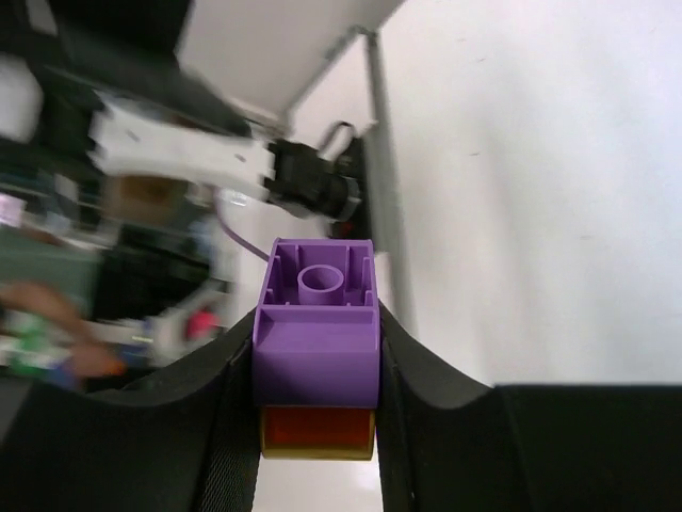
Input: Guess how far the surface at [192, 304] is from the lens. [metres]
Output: around 1.035 m
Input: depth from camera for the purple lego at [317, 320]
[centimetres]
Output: around 10.9 cm
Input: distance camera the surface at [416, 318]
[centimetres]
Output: around 47.4 cm
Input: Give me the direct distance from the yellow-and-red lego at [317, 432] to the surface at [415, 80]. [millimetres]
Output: around 545 mm
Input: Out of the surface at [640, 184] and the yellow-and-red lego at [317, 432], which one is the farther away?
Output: the surface at [640, 184]
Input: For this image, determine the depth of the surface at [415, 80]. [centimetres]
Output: around 55.9 cm
